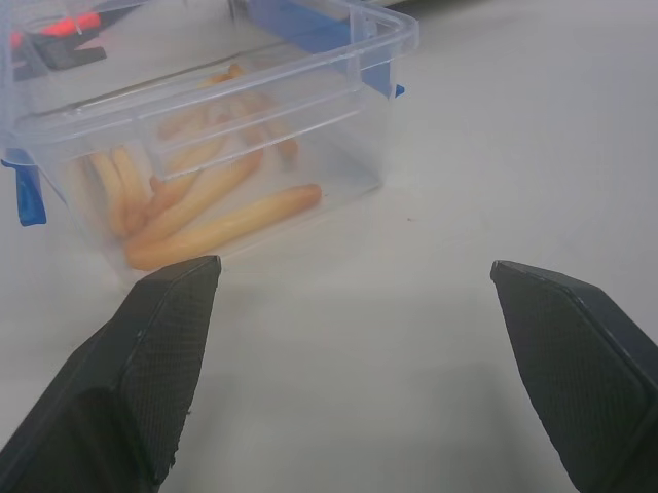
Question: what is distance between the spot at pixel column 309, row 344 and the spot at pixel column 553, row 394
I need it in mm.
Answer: ~65 mm

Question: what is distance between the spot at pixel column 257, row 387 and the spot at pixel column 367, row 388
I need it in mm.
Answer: ~30 mm

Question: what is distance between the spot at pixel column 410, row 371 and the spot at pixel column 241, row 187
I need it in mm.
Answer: ~92 mm

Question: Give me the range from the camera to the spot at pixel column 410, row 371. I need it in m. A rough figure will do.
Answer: About 0.11 m.

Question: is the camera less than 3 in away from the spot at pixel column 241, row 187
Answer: no

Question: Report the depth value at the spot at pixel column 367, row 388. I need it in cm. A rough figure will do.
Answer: Its depth is about 11 cm.

